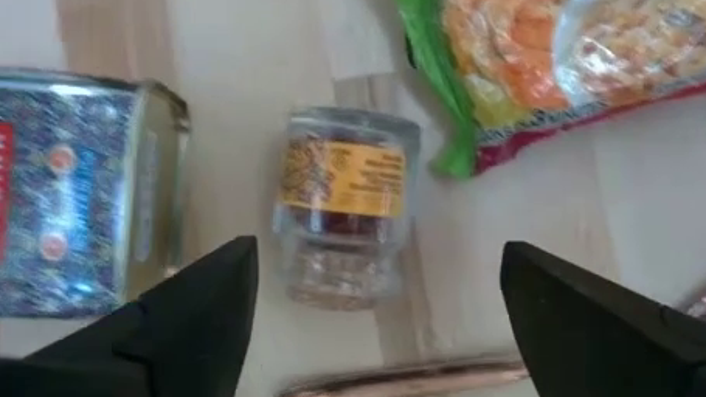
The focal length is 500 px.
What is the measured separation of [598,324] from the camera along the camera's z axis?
0.075 metres

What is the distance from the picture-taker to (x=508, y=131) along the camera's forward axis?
0.154 meters

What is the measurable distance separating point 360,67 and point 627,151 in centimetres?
10.1

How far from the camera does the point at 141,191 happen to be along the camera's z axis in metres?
0.131

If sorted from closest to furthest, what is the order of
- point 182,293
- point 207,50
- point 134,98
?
point 182,293 → point 134,98 → point 207,50

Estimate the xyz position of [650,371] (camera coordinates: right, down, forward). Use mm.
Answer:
(38, 22, 66)

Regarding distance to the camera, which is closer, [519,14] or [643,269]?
[519,14]

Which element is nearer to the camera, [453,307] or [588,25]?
[588,25]

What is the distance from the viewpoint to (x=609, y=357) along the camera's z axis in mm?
74

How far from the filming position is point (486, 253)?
18.0 centimetres

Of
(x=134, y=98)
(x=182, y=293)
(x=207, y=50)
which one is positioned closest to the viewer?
(x=182, y=293)

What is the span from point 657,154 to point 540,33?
0.074m

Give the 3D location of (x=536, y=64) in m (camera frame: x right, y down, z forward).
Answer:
(0.054, -0.039, 0.147)

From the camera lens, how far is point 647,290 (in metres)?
0.184

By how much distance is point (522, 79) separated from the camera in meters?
0.148

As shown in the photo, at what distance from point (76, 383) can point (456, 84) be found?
13.9 centimetres

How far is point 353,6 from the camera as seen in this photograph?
17.5 centimetres

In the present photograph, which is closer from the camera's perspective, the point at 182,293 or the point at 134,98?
the point at 182,293

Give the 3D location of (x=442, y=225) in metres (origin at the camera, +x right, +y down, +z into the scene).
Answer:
(0.032, 0.009, 0.179)

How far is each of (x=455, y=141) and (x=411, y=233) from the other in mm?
35

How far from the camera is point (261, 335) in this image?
6.91 inches

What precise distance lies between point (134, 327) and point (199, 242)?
11.1cm
